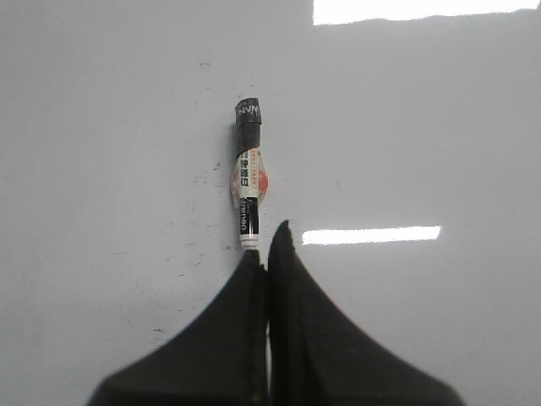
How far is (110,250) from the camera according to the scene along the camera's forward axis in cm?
33.4

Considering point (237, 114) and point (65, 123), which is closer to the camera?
point (237, 114)

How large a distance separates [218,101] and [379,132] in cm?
13.8

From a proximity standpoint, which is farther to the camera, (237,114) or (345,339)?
(237,114)

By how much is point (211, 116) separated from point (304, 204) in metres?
0.109

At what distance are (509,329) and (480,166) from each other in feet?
0.419

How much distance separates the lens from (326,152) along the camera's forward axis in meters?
0.346

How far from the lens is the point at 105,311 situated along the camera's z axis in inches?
12.79

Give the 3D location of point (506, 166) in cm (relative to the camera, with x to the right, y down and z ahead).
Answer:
(19.3, -1.5, 34.2)

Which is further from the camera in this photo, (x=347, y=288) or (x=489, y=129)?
(x=489, y=129)

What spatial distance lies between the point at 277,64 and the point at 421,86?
0.124 m

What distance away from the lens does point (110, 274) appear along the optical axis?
0.330 meters

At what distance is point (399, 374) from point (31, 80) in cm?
38.9

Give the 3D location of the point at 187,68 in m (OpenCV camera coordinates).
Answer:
(-0.073, -0.100, 0.360)

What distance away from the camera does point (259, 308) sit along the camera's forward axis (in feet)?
0.329

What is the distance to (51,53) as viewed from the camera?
362 millimetres

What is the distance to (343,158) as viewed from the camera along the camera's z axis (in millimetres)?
345

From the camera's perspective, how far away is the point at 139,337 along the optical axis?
32.0 cm

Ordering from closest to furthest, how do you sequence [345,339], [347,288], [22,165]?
[345,339]
[347,288]
[22,165]

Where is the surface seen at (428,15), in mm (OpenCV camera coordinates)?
(137, -147, 365)

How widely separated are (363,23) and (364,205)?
6.32 inches

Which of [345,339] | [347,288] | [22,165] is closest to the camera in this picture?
[345,339]

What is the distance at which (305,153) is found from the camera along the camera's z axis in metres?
0.347
